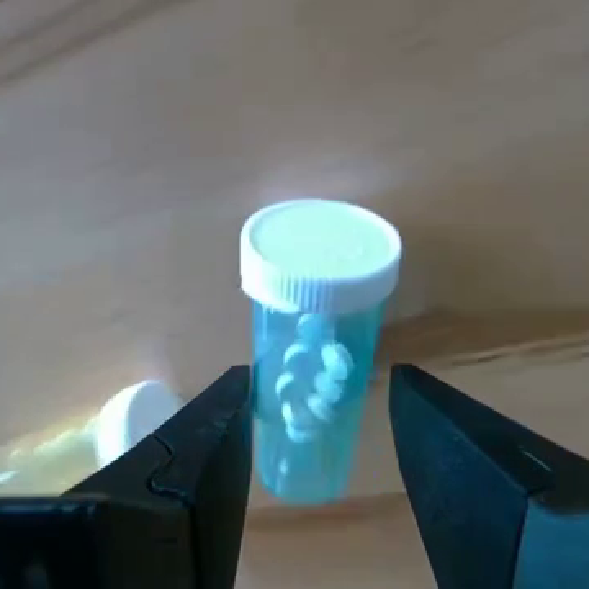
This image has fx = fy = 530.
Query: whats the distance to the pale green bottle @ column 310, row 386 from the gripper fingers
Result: 1.2 centimetres
